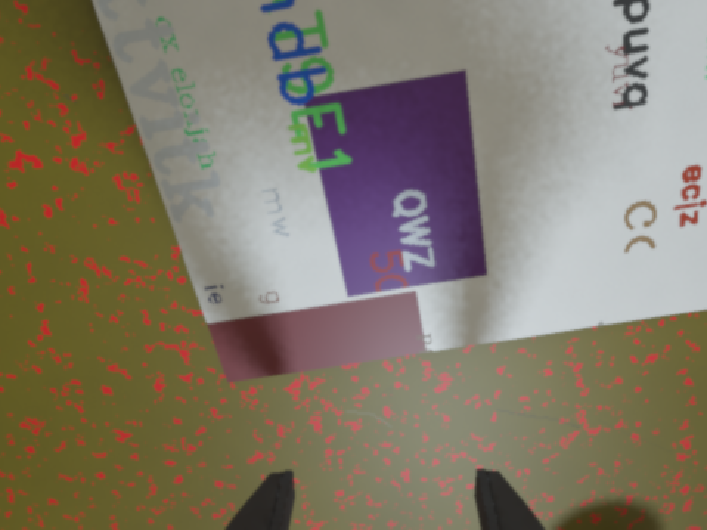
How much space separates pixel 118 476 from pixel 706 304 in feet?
0.647

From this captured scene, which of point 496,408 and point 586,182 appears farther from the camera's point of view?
point 496,408

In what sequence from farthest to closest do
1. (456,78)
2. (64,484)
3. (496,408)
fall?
(64,484)
(496,408)
(456,78)

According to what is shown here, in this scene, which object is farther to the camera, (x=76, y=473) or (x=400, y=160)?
(x=76, y=473)

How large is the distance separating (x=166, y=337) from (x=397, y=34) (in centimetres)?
11.5

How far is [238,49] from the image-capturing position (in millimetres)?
113

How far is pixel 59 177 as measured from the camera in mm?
152

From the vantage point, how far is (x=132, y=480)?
0.196 meters

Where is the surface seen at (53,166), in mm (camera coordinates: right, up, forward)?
(-81, 27, 151)

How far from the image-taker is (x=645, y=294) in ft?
0.429

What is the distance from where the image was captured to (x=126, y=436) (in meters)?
0.188

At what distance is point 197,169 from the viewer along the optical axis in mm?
124

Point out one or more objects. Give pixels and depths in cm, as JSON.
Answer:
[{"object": "book", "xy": [495, 163], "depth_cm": 12.0}]

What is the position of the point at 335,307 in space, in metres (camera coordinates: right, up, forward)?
(-0.004, -0.011, 0.137)

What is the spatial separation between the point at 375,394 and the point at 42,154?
0.393 ft

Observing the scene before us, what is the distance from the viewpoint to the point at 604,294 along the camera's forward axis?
13.1cm

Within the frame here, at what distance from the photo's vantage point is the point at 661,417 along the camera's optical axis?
175 mm

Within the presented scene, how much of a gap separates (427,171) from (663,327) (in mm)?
100
